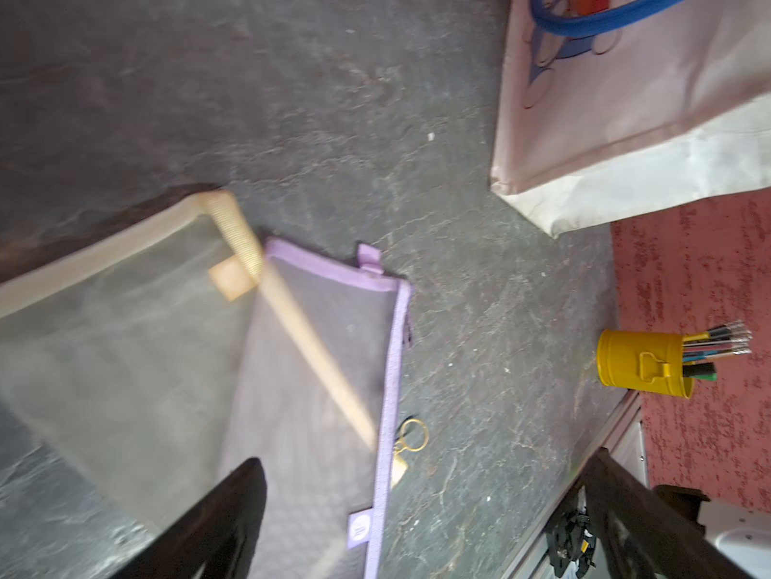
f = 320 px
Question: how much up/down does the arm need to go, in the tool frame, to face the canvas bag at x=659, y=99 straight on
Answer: A correction of 9.6 cm up.

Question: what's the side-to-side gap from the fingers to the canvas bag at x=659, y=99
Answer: Should be 18.5 cm to the right.

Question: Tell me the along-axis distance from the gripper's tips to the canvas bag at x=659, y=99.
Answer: Looks like 23.0 cm.

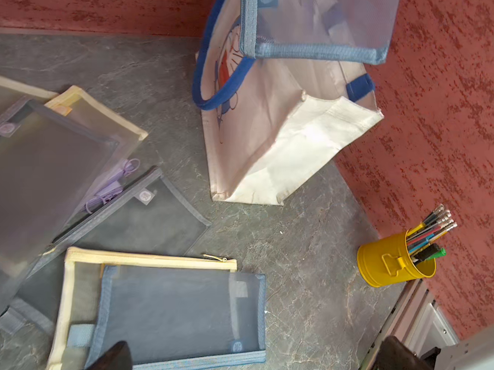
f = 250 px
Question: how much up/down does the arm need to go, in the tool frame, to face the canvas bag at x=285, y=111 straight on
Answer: A correction of 5.3 cm up.

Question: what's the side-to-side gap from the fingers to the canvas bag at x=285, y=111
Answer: Should be 3.2 cm to the right.

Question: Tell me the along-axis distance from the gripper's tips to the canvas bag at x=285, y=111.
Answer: Looks like 23.6 cm.

